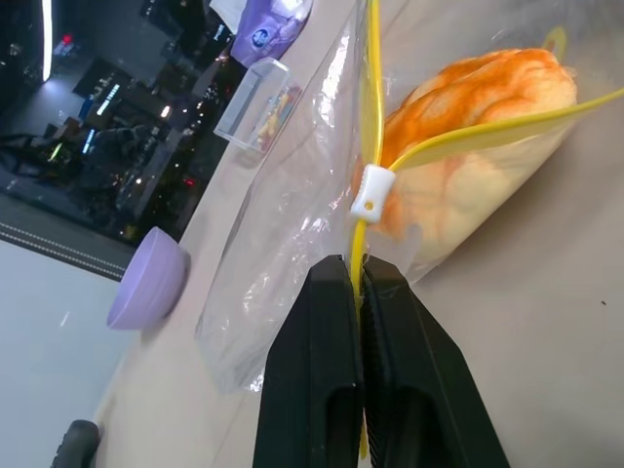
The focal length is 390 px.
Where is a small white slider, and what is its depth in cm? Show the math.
Position in the image: (368, 192)
Opposite edges: (363, 220), (381, 167)
Apparent size = √((381 - 363)² + (220 - 167)²) = 56 px
Real size ≈ 1.2 cm
Distance from the camera = focal length × real size / apparent size = 390 × 1.2 / 56 = 8.4 cm
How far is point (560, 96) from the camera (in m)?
0.12
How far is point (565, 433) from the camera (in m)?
0.10
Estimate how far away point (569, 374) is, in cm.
10.4
